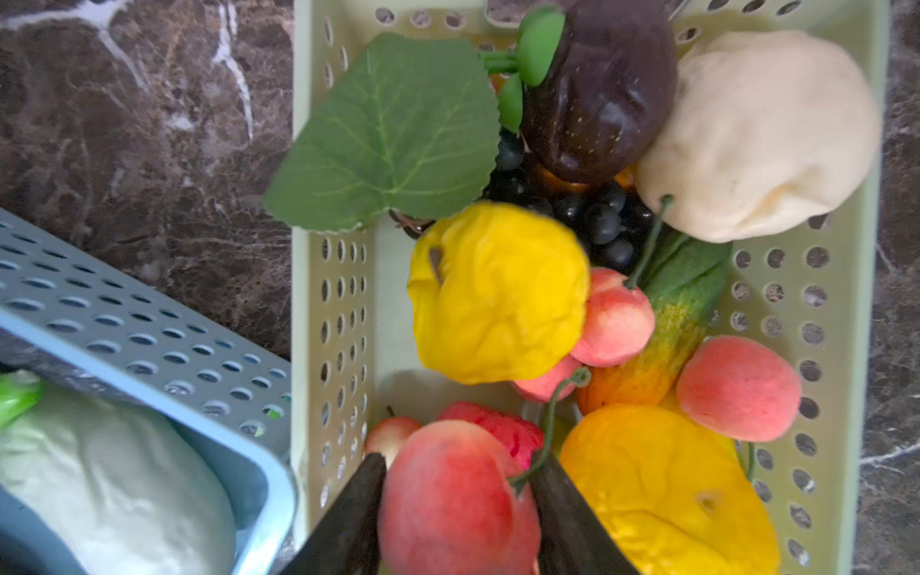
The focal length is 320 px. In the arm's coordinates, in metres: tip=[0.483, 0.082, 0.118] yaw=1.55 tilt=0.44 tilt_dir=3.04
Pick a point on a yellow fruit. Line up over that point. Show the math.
Yellow fruit: pixel (500, 276)
Where the gripper would land: (456, 468)
Offset right in the image ≈ 0.014 m
Offset up in the image ≈ 0.052 m
Image right, in the arm's axes = (cos(yaw), sin(yaw)) = (cos(1.55), sin(1.55)) = (0.021, 1.000)
Image up, in the arm's axes = (-sin(yaw), cos(yaw)) = (-1.000, 0.021)
Move = offset right × image right + offset up × image up = 0.014 × (0.021, 1.000) + 0.052 × (-1.000, 0.021) = (-0.052, 0.015) m
Target = tip + move = (0.483, 0.082) + (-0.052, 0.015) = (0.431, 0.097) m
Length of the move = √((-0.052)² + 0.015²) = 0.054 m
Lined up before the move (within 0.02 m)? 0.054 ≥ 0.02, so no
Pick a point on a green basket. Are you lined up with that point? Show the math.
Green basket: pixel (797, 300)
Where the gripper would land: (456, 468)
Offset right in the image ≈ 0.152 m
Offset up in the image ≈ 0.041 m
Image right, in the arm's axes = (cos(yaw), sin(yaw)) = (cos(1.55), sin(1.55)) = (0.021, 1.000)
Image up, in the arm's axes = (-sin(yaw), cos(yaw)) = (-1.000, 0.021)
Move = offset right × image right + offset up × image up = 0.152 × (0.021, 1.000) + 0.041 × (-1.000, 0.021) = (-0.038, 0.153) m
Target = tip + move = (0.483, 0.082) + (-0.038, 0.153) = (0.445, 0.235) m
Length of the move = √((-0.038)² + 0.153²) = 0.158 m
Lined up (within 0.02 m)? 0.158 ≥ 0.02, so no
